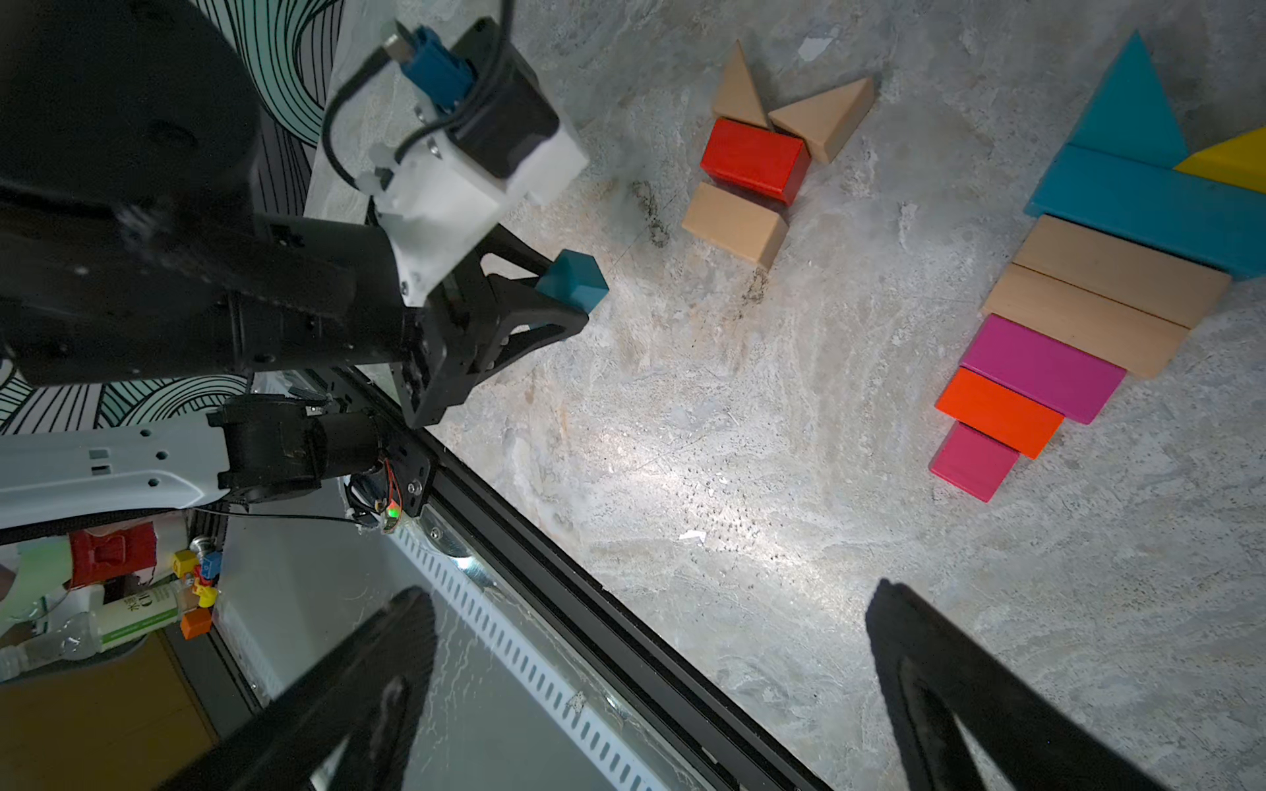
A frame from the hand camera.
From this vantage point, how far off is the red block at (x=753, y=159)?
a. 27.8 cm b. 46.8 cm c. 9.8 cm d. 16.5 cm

a

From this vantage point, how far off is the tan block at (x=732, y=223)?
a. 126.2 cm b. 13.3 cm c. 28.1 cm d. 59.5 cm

c

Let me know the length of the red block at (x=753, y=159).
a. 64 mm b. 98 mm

a

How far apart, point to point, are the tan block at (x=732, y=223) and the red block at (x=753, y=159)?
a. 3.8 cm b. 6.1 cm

a

